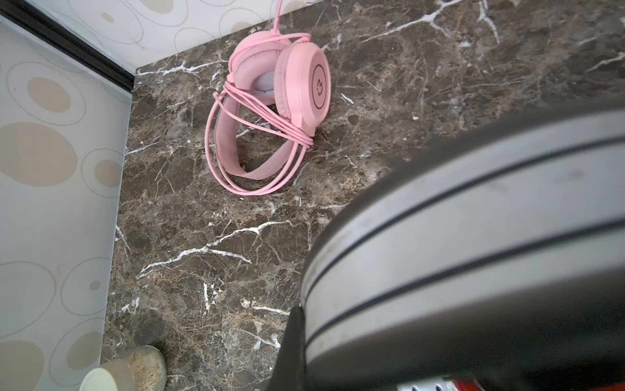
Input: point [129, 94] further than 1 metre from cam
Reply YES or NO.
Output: NO
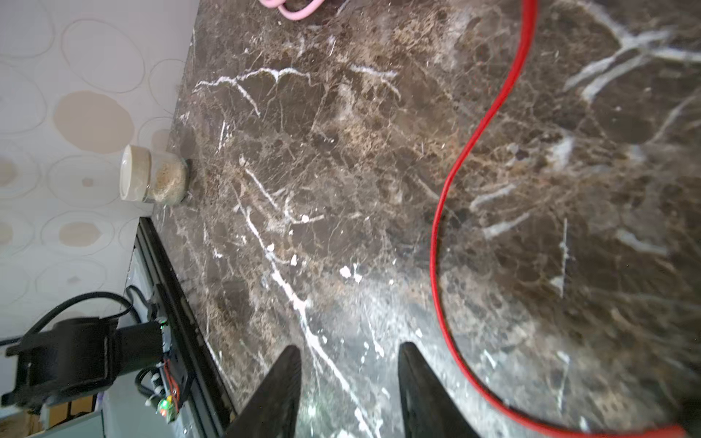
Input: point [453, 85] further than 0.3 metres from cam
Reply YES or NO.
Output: NO
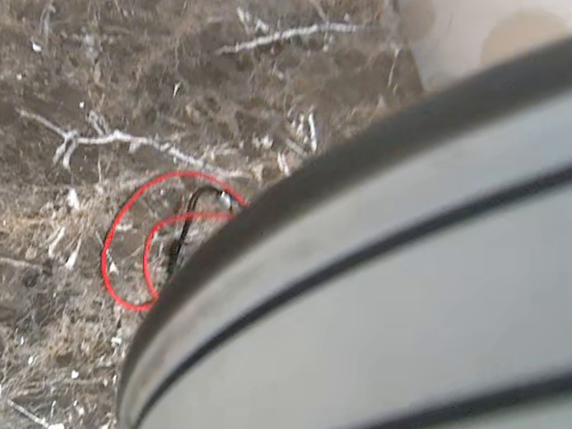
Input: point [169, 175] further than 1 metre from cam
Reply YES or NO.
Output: NO
